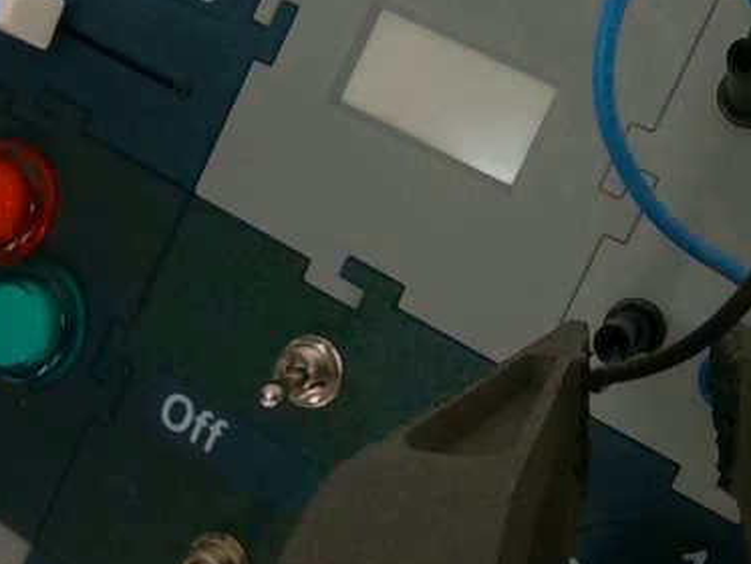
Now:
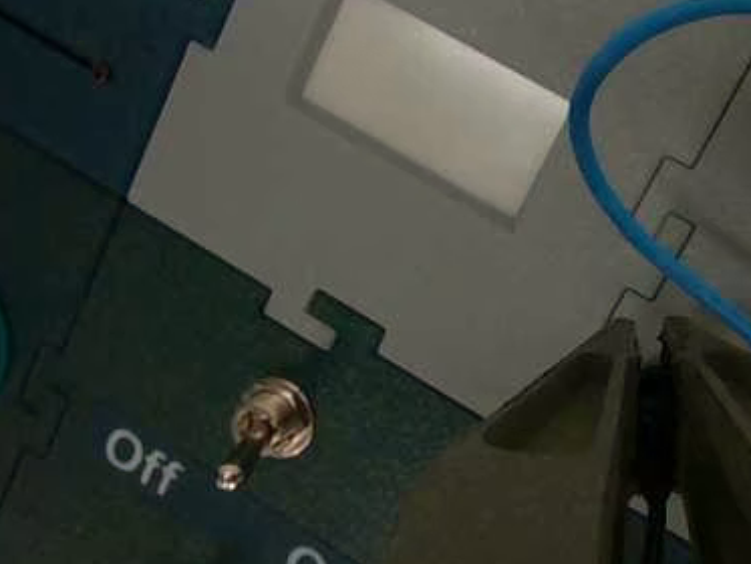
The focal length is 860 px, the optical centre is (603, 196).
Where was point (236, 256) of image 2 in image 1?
[282, 233]
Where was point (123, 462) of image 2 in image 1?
[176, 424]
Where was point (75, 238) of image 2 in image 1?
[149, 228]
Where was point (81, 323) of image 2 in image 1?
[149, 301]
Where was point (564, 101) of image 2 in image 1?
[550, 87]
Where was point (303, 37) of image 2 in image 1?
[343, 51]
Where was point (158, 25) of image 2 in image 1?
[229, 50]
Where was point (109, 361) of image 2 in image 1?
[170, 333]
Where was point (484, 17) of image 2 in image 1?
[486, 25]
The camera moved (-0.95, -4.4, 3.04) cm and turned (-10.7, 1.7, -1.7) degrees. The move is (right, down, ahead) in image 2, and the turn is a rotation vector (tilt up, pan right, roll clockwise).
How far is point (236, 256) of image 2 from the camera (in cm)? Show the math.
Match in image 1: (282, 233)
Lens distortion: small
Without the rotation = (282, 233) rotated by (10.7, -1.7, 1.7) degrees = (250, 61)
Disparity in y = 61 - 256 = -195 px
Pixels from centre = 61 - 196 = -135 px
Depth = (focal length * move down - pixels from centre * move ahead) / disparity = (860 * (-4.4) - (-135) * 3.04) / (-195) = (-3784 - (-410.4)) / (-195) = -3373.6 / (-195) = 17.3 cm
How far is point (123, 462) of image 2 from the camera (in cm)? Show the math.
Match in image 1: (176, 424)
Lens distortion: small
Without the rotation = (176, 424) rotated by (10.7, -1.7, 1.7) degrees = (153, 248)
Disparity in y = 248 - 462 = -214 px
Pixels from centre = 248 - 196 = 52 px
Depth = (focal length * move down - pixels from centre * move ahead) / disparity = (860 * (-4.4) - 52 * 3.04) / (-214) = (-3784 - 158.08) / (-214) = -3942.08 / (-214) = 18.4 cm
